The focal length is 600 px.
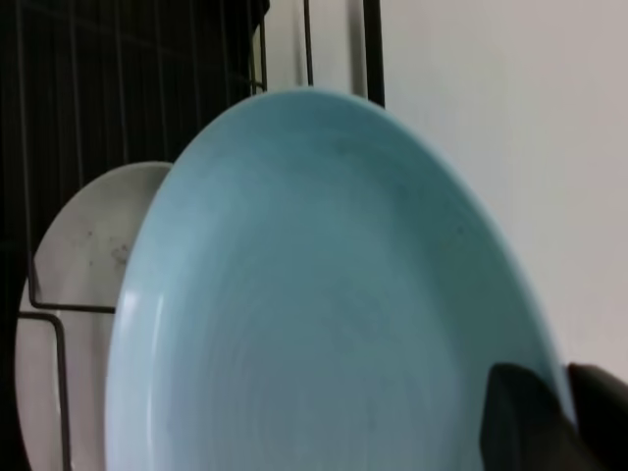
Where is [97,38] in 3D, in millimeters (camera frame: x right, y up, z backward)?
(-126, 132, -370)

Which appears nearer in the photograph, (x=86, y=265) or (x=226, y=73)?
(x=86, y=265)

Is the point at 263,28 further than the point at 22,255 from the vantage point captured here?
Yes

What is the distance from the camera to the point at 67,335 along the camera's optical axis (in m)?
0.318

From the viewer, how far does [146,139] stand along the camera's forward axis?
0.396 meters

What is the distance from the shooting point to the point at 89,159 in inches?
14.24

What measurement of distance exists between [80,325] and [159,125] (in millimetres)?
154

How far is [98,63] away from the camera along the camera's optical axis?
1.213 ft

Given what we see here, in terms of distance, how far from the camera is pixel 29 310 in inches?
12.47

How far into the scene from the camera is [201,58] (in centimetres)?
43.7

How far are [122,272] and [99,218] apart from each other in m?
0.030

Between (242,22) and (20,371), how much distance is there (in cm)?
29.8

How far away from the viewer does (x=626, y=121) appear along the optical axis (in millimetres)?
294

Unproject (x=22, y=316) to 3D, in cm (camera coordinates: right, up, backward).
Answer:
(-14.6, -3.3, -31.2)

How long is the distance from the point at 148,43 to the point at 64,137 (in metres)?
0.096

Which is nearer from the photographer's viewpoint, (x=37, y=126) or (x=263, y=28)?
(x=37, y=126)

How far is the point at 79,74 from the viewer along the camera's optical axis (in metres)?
0.360

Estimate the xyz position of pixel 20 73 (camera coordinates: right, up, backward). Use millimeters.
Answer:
(-153, 97, -325)

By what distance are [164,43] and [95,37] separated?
5.4cm

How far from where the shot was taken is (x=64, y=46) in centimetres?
35.2

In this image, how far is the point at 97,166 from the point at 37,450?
0.165 metres
